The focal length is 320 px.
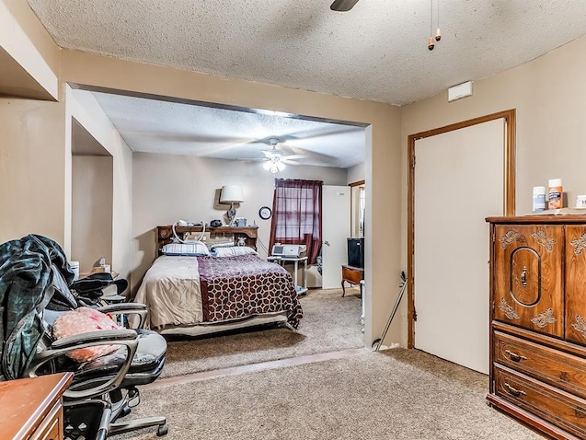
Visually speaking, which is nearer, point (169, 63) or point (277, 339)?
point (169, 63)

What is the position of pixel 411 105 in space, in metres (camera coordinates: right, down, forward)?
(1.17, -1.13, 3.20)

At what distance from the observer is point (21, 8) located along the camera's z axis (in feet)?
5.41

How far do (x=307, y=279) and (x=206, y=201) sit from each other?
96.0 inches

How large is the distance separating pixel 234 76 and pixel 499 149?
2.15 m

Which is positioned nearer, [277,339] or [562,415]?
[562,415]

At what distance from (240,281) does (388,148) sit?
6.84 feet

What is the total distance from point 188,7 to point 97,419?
234cm

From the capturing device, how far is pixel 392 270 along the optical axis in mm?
3251

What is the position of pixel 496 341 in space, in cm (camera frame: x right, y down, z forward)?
(134, 80, 214)

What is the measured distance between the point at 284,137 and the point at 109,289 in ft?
9.23

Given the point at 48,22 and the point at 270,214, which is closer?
the point at 48,22

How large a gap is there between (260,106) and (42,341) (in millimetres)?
2131

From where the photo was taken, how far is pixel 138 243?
540cm

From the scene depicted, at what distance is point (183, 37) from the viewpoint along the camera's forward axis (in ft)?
6.67

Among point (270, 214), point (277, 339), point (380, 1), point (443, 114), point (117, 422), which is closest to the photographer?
point (380, 1)

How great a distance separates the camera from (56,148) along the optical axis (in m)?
2.07

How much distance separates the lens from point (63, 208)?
6.84 ft

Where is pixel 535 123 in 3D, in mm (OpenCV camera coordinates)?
(1704, -674, 2279)

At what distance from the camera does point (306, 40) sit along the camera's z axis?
206 centimetres

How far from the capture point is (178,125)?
3933 mm

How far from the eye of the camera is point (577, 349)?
5.64 ft

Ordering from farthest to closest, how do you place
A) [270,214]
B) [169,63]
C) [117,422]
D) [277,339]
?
[270,214] → [277,339] → [169,63] → [117,422]
